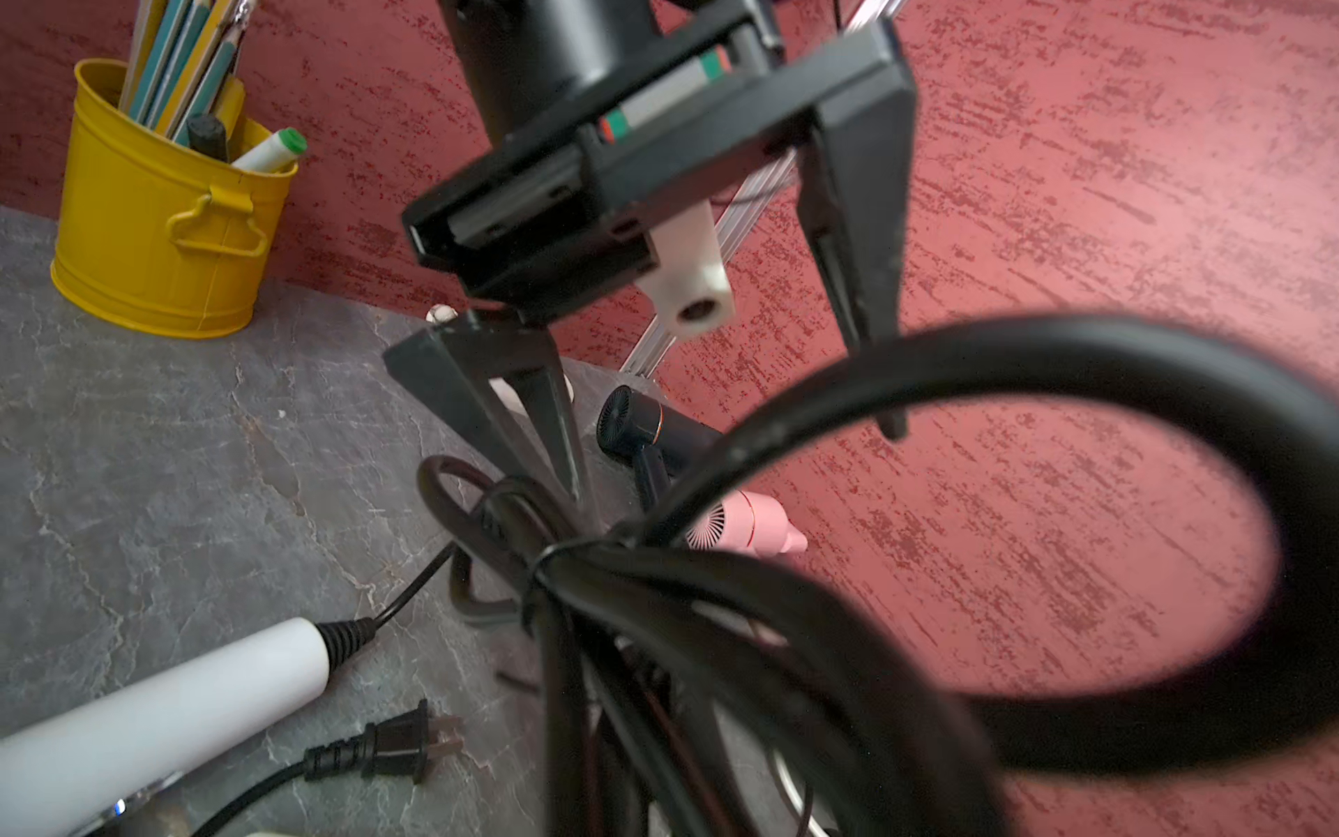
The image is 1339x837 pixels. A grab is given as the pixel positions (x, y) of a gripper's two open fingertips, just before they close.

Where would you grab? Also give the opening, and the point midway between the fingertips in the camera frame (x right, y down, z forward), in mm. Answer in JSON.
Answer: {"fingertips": [[353, 714], [416, 808]], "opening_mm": 46, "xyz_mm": [-120, 141, 202]}

